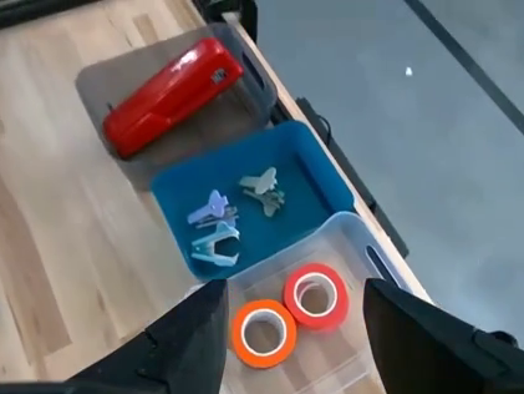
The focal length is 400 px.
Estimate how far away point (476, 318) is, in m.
1.35
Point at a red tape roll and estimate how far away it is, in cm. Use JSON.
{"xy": [315, 274], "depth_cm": 40.2}
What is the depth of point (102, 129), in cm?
45.2
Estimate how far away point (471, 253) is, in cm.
143.8
